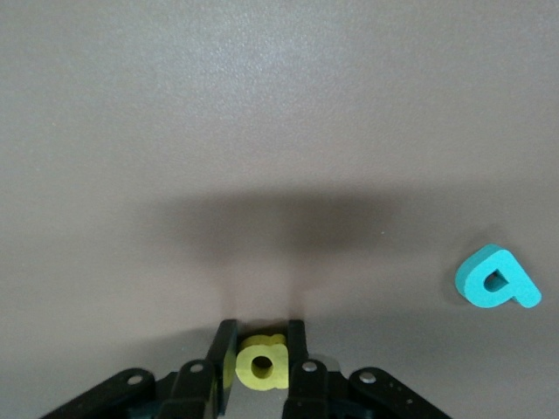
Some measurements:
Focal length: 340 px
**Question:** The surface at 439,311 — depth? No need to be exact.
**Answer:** About 6 in from the camera.

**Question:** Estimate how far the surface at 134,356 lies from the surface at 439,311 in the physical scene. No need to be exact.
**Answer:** That's roughly 6 in.

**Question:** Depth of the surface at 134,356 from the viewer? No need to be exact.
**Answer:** Depth: 6 in.

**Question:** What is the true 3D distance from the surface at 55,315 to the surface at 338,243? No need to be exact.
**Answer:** Straight line: 5 in.

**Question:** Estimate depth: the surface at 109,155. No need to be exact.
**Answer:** I'd estimate 5 in.

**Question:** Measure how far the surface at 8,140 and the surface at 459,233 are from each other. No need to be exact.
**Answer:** Roughly 8 in in a straight line.

